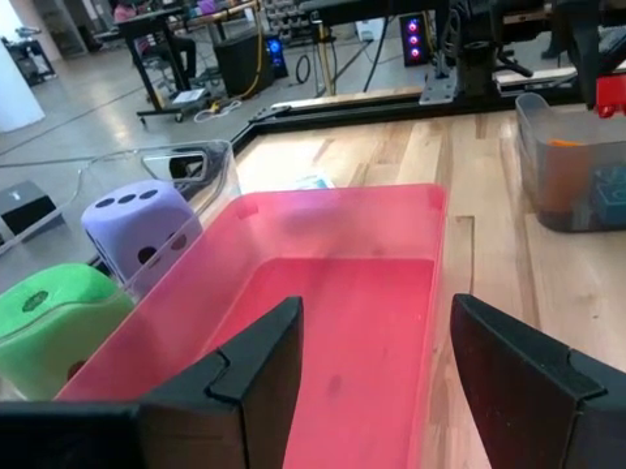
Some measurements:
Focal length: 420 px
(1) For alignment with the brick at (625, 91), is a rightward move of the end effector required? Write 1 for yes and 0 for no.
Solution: 1
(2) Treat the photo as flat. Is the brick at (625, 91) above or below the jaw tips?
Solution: In the photo, the brick at (625, 91) is above the jaw tips.
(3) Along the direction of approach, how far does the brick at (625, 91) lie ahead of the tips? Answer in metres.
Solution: Measured along the approach axis, the fingertips are short of the brick at (625, 91) by 0.215 metres.
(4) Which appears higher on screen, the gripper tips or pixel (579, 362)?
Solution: The gripper tips are higher in the image.
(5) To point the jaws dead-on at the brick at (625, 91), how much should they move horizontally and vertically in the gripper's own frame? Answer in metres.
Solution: The alignment correction needed for the brick at (625, 91) in gripper coordinates is 0.188 metres right and 0.052 metres up.
